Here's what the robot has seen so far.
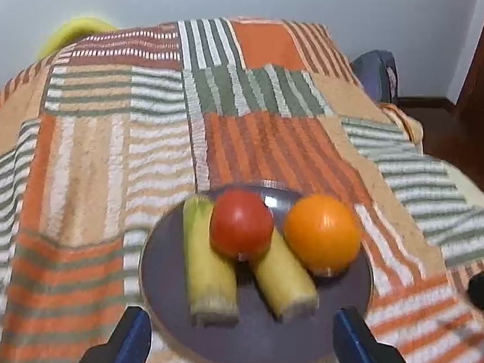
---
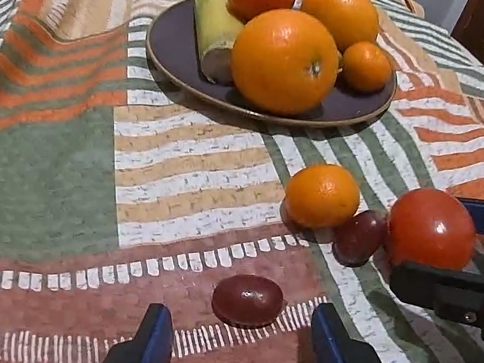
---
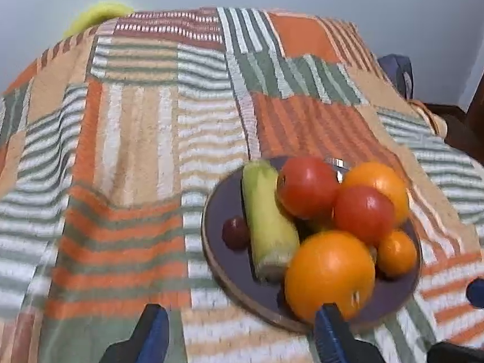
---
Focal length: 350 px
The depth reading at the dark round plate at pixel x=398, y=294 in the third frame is 25.8cm.
